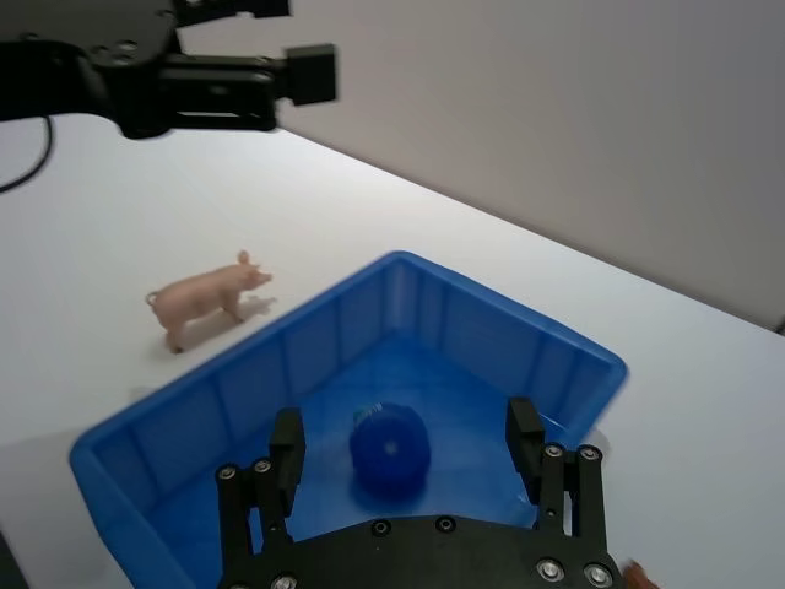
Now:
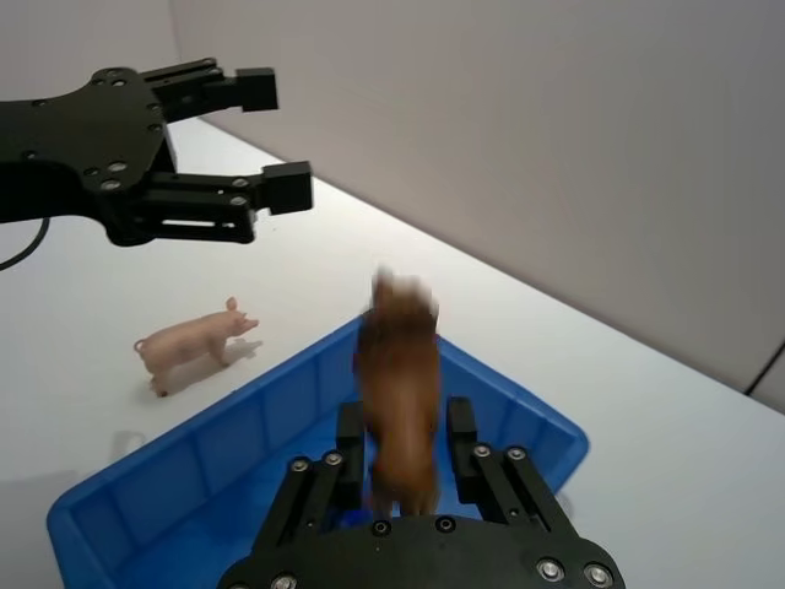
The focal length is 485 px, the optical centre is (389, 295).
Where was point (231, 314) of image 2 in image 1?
[243, 267]
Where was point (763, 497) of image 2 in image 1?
out of view
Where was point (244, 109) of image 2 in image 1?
[255, 16]
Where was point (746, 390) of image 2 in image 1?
[776, 328]
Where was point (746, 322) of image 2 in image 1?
[777, 255]
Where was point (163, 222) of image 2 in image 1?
[180, 113]
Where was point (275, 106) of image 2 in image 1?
[286, 12]
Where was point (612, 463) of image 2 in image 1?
[645, 400]
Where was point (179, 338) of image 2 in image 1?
[192, 289]
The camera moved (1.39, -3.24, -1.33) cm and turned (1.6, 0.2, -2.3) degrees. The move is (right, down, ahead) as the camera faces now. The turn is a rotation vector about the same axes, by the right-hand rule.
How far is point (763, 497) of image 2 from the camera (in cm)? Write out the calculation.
Same point in image 1: out of view, so can't triangulate
Estimated depth: about 34.6 cm
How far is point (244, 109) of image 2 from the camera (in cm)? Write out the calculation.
Same point in image 1: (255, 16)
Lens distortion: small
With the camera's turn undone = (255, 16) rotated by (-1.6, -0.2, 2.3) degrees = (266, 28)
Disparity in y = 28 - 109 = -81 px
Pixels from centre = 28 - 295 = -267 px
Depth = (focal length * move down - pixels from centre * move ahead) / disparity = (485 * (-3.24) - (-267) * (-1.33)) / (-81) = (-1571.4 - 355.11) / (-81) = -1926.51 / (-81) = 23.8 cm
